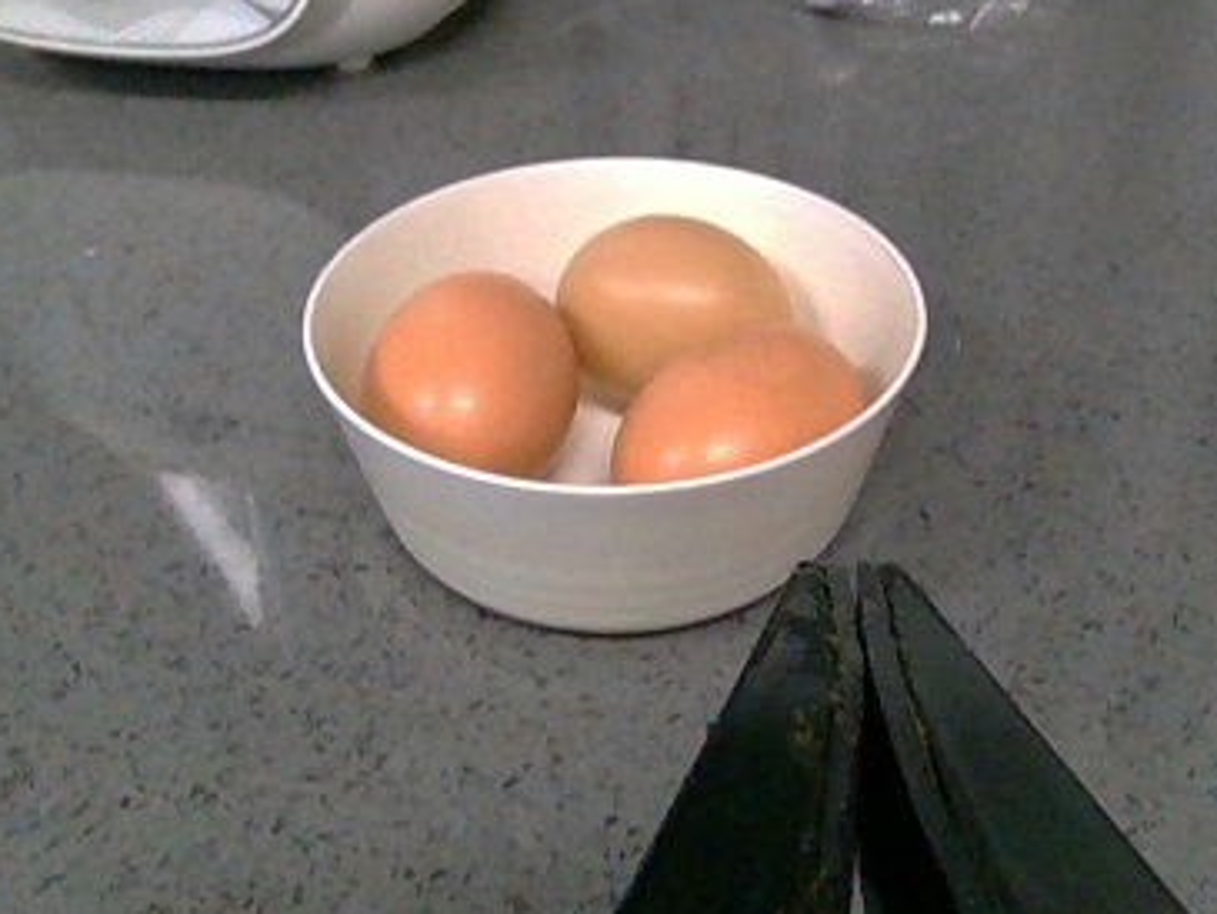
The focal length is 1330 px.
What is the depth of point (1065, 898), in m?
0.066
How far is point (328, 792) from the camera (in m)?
0.216
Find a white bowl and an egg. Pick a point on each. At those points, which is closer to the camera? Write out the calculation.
White bowl: at (568, 552), depth ≈ 22.1 cm
Egg: at (475, 378), depth ≈ 25.0 cm
Depths: 22.1 < 25.0
Closer: white bowl
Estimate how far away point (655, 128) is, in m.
0.445
